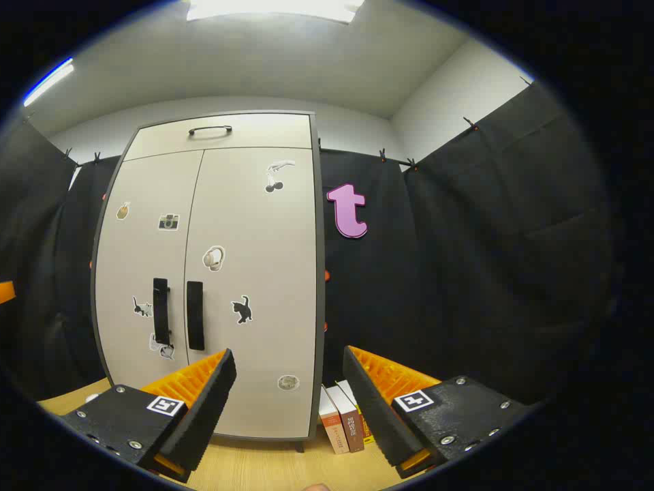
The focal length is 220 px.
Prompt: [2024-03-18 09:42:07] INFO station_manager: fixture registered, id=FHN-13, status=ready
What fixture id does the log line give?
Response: The fixture id in the log line is FHN-13.

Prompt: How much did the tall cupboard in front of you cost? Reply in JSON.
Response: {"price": null, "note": "can't tell from the photo"}

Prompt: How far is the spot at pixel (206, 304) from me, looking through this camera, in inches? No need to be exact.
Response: The camera sees the spot at pixel (206, 304) at a depth of 14 inches.

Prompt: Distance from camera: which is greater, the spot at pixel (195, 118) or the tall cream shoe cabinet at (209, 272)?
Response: Out of the spot at pixel (195, 118) and the tall cream shoe cabinet at (209, 272), the one further from the camera is the spot at pixel (195, 118).

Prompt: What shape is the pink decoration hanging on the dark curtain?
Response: It is shaped like a lowercase letter t.

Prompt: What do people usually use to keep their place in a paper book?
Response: A bookmark.

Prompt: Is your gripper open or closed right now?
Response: It's open.

